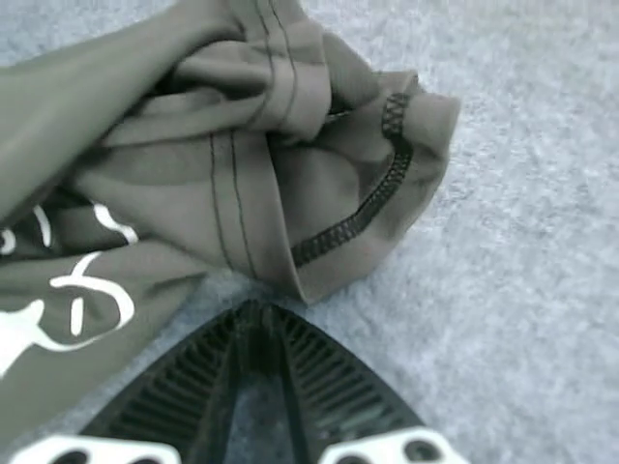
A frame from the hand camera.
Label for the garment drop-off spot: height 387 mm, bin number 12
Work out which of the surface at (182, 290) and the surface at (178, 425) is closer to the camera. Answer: the surface at (178, 425)
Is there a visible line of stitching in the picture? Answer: Yes, there is.
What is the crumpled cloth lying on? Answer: A speckled light grey surface.
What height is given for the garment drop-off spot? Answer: The height given is 387 mm.
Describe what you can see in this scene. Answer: A crumpled, dull green-grey piece of clothing with dark stitching and a white printed design lies on a speckled light grey surface. Two black ribbed gripper fingers with white parts at their base reach in from the bottom edge.
